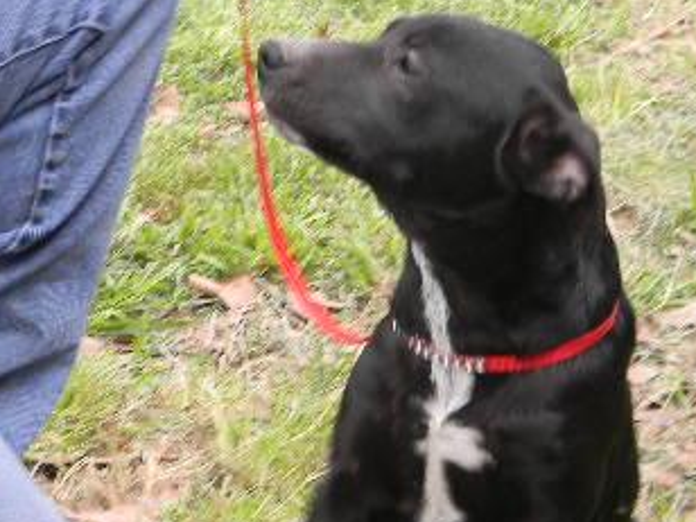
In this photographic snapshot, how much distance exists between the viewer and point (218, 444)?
11.2 feet

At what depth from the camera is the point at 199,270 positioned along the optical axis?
3973 millimetres

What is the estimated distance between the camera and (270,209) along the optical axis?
3251 millimetres

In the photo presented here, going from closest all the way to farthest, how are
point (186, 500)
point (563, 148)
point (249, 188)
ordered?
point (563, 148) < point (186, 500) < point (249, 188)

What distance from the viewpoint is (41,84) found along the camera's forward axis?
273 centimetres

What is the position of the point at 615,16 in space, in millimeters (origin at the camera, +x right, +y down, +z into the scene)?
(702, -640, 5025)

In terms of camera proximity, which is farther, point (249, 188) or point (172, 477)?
point (249, 188)

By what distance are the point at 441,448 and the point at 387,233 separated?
1427 mm

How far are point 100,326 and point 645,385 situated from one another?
107cm

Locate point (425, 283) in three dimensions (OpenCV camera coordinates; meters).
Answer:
(0.11, 0.03, 2.70)

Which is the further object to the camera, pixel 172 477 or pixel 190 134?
pixel 190 134

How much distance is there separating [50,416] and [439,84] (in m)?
0.93

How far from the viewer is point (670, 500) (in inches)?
132

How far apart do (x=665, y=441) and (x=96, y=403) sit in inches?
40.7

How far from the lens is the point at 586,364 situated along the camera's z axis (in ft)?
8.55

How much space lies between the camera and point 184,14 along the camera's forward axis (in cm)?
510

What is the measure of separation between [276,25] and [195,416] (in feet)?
5.55

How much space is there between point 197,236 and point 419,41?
1358 mm

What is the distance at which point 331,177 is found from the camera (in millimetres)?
4210

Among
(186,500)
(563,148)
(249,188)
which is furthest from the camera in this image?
(249,188)

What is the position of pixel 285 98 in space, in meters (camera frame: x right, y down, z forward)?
(-0.09, -0.23, 2.78)

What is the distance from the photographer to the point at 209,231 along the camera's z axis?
4041 mm
